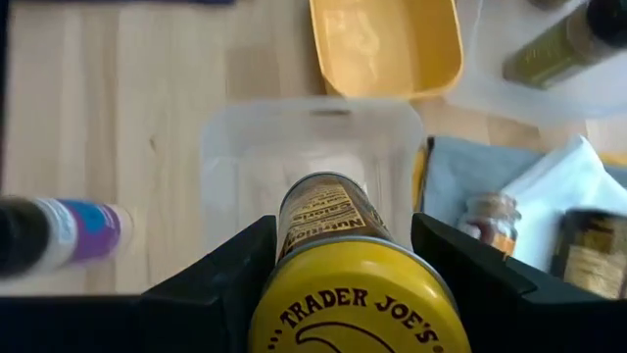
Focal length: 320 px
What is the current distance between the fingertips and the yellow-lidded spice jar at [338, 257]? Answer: Approx. 4.5cm.
